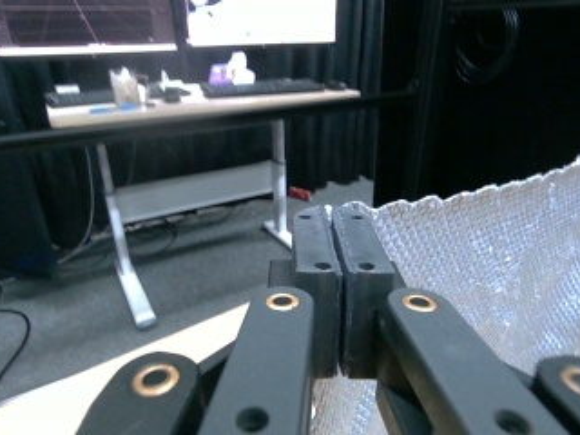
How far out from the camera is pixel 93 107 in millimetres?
1127

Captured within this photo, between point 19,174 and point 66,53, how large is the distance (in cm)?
42.5

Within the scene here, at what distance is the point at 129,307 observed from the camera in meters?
1.444

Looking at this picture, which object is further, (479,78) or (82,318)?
(82,318)

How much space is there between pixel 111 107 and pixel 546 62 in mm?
1175

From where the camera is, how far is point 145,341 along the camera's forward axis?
1310 millimetres

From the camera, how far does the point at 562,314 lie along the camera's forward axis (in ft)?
0.614

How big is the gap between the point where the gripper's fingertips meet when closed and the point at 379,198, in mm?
1486

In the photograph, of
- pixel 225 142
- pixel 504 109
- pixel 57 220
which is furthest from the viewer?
pixel 225 142

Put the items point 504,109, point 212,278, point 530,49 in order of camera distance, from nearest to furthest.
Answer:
point 530,49, point 504,109, point 212,278

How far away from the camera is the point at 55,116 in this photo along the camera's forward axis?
1.026 meters

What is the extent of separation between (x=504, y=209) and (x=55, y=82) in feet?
6.158

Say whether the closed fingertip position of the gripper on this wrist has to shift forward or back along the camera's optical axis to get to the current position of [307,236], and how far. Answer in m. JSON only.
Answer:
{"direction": "back", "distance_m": 0.017}

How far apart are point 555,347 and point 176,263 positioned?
1.664m

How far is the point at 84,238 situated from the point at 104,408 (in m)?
1.957

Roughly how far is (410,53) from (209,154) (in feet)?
3.596

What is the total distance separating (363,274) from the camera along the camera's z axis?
0.079 m

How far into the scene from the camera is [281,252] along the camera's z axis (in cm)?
181.6

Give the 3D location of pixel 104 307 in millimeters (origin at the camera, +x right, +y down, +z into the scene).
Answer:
(-699, 339, 1467)

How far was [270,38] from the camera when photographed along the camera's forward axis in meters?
1.505

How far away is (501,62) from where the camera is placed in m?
1.066

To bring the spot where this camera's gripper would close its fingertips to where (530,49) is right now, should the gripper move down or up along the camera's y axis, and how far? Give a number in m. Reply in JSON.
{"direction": "up", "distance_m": 0.446}

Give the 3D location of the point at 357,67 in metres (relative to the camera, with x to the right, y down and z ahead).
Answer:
(0.395, -0.868, 2.274)

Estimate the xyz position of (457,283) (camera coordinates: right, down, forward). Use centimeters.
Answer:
(7.0, 2.8, 16.4)

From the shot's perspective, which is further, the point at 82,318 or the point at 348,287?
the point at 82,318

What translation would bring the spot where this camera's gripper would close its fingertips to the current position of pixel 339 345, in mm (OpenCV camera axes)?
(1, 21, -27)

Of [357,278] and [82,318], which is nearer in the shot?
[357,278]
